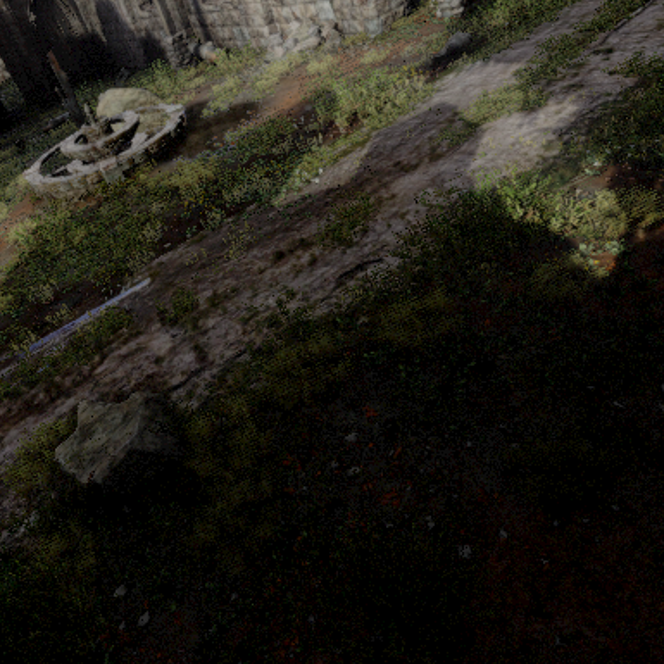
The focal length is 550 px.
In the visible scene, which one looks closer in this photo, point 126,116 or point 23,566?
point 23,566

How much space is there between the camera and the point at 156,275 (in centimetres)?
841

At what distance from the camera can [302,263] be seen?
7.64 m

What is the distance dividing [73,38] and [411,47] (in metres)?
22.2

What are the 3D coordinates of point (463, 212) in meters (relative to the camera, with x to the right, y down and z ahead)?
(1.55, -1.43, 6.98)

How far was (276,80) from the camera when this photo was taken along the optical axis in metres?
14.0

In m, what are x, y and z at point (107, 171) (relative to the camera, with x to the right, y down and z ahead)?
(-4.98, -3.52, 11.75)

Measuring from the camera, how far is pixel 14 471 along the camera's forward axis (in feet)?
18.7

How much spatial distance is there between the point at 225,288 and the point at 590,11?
9382 millimetres

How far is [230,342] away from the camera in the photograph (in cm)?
671

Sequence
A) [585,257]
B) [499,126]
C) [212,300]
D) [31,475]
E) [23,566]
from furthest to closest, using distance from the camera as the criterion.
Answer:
[499,126], [212,300], [585,257], [31,475], [23,566]

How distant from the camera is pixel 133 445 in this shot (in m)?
5.40

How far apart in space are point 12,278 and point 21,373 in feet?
11.7

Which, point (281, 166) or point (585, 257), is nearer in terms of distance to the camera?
point (585, 257)

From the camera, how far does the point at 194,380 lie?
634 cm

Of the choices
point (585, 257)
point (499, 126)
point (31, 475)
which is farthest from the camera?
point (499, 126)

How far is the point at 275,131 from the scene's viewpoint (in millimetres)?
11415

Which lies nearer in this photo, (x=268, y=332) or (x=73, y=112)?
(x=268, y=332)

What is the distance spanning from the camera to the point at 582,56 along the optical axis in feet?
33.3

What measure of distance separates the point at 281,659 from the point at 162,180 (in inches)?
380

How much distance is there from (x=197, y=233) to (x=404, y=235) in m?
3.69

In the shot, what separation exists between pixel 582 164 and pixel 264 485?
234 inches

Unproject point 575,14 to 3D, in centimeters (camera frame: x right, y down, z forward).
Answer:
(466, -618, 1159)
